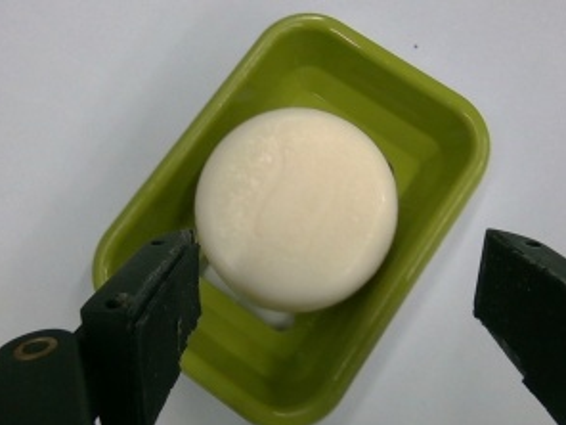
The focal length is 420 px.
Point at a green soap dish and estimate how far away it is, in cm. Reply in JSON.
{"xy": [459, 144], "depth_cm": 15.3}
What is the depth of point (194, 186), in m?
0.157
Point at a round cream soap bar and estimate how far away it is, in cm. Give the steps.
Position in the image: (297, 205)
Edges: (211, 155), (377, 269)
Size in pixels = sqrt((377 - 211)^2 + (269 - 155)^2) = 201 px
Real size ≈ 6.5 cm
Depth = focal length * real size / size in pixels = 420 * 6.5 / 201 = 13.6 cm
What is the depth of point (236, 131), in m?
0.138
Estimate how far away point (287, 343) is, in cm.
15.7
